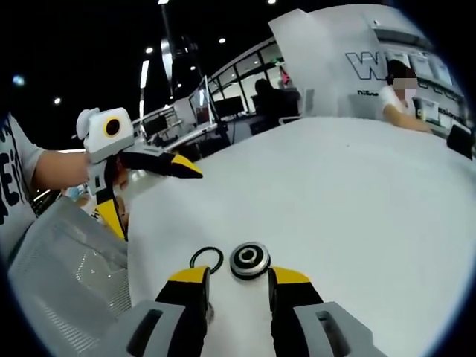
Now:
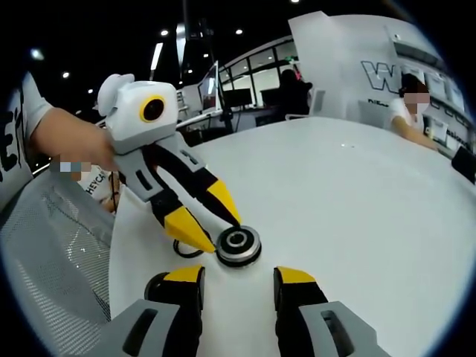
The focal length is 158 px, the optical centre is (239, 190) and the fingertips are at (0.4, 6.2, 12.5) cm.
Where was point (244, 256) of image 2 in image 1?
[256, 270]
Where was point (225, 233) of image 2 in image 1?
[237, 251]
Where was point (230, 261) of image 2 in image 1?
[243, 275]
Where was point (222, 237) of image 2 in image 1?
[234, 254]
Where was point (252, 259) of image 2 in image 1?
[262, 271]
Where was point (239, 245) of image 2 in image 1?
[250, 260]
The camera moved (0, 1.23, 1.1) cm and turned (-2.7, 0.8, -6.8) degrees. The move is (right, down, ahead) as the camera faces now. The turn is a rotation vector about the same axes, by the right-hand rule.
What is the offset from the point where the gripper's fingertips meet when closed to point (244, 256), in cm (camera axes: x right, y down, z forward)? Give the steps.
Same point in image 1: (256, 270)
Lens distortion: small
Without the rotation = (256, 270) rotated by (2.7, -0.8, 6.8) degrees = (244, 262)
Parallax in y = 262 − 256 = 6 px, too small to triangulate
Estimated depth ≈ 12.8 cm
Right of the camera ≈ 0.5 cm
Down from the camera ≈ 5.8 cm
From the fingertips = (right, down, depth) − fingertips = (0.5, 5.8, 12.8) − (0.4, 6.2, 12.5) = (0.1, -0.4, 0.3) cm
Between the fingers? yes
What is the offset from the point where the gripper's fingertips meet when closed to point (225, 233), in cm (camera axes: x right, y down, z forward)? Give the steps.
Same point in image 1: (237, 251)
Lens distortion: small
Without the rotation = (237, 251) rotated by (2.7, -0.8, 6.8) degrees = (228, 242)
Parallax in y = 242 − 233 = 9 px, too small to triangulate
Estimated depth ≈ 15.2 cm
Right of the camera ≈ -1.3 cm
Down from the camera ≈ 4.3 cm
From the fingertips = (right, down, depth) − fingertips = (-1.3, 4.3, 15.2) − (0.4, 6.2, 12.5) = (-1.7, -1.9, 2.7) cm
Between the fingers? no
